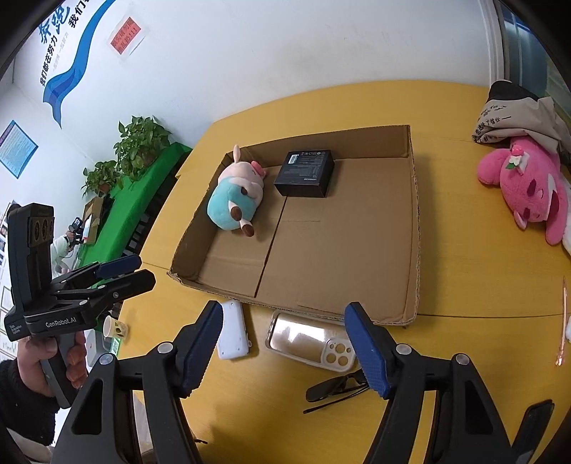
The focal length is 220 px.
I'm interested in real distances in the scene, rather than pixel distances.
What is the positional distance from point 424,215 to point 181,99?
113.1 centimetres

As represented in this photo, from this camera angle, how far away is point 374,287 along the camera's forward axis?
0.297 meters

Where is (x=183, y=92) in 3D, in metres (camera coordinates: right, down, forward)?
(-0.477, -0.740, 0.785)

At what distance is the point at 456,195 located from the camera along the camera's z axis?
29.5cm

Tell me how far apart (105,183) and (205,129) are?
4.306 ft

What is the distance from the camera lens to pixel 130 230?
0.935 m

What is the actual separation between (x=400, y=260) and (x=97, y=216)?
167.0cm

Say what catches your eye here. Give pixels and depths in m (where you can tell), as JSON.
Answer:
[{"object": "black box", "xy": [306, 172], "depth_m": 0.403}, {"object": "pen", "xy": [563, 321]}, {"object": "folded cloth bag", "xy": [510, 118]}, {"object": "pig plush", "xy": [235, 193], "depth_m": 0.399}, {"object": "pink plush", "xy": [528, 189]}, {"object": "shallow cardboard box", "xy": [414, 228]}]

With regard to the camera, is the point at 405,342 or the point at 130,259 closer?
the point at 130,259

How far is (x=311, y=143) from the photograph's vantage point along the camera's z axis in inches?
16.61

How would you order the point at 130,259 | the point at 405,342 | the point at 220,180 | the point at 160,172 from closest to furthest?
the point at 130,259 → the point at 405,342 → the point at 220,180 → the point at 160,172

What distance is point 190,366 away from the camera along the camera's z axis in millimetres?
68

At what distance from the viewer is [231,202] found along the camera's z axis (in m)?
0.388

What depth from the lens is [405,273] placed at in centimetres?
28.3

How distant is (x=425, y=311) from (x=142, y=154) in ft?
4.546

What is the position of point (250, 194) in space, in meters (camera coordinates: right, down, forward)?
(-0.064, -0.103, 0.425)

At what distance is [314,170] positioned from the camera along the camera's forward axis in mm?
397
